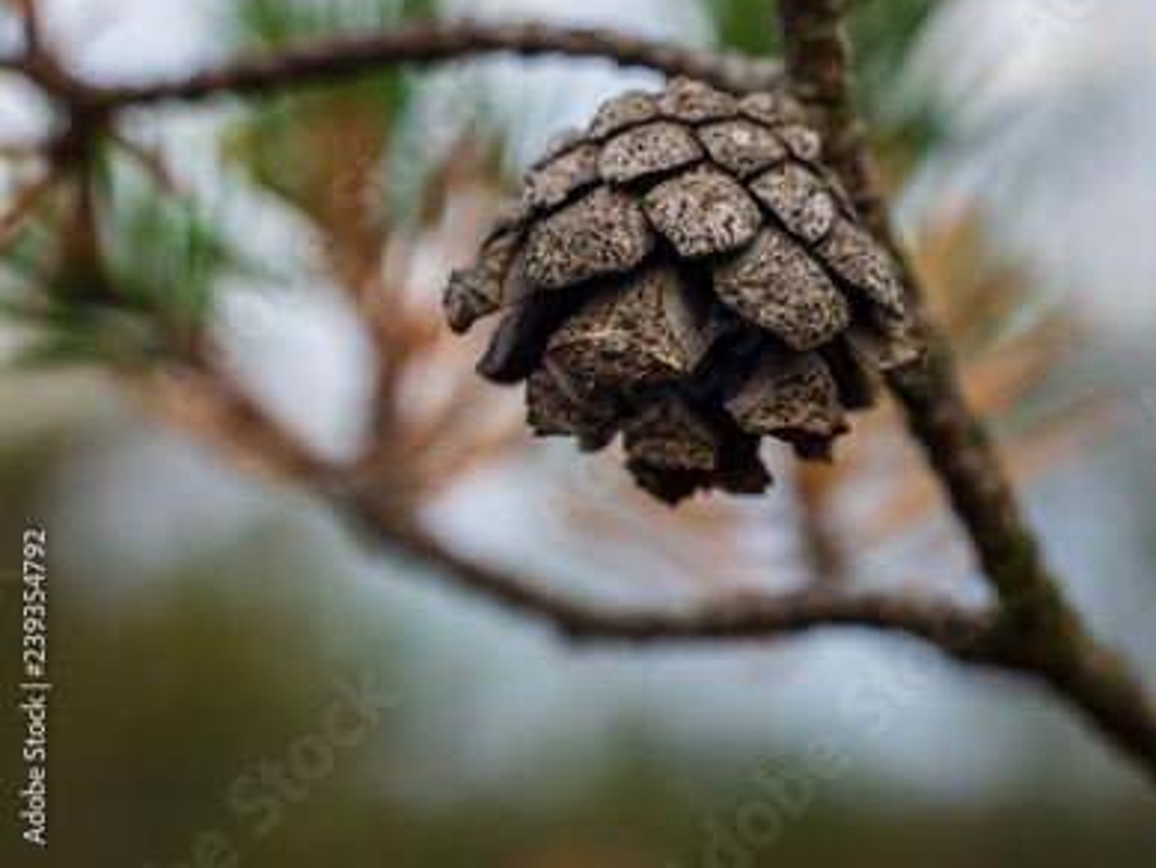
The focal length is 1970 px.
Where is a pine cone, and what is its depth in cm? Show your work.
Location: (687, 289)
Edge pixels: (485, 242), (907, 349)
Size in pixels = √((907 − 485)² + (349 − 242)²) = 435 px
Actual size ≈ 4.0 cm
Depth = focal length × actual size / size in pixels = 1970 × 4.0 / 435 = 18.1 cm
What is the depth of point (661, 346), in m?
0.17
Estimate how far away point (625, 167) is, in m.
0.18
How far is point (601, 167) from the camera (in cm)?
18.2
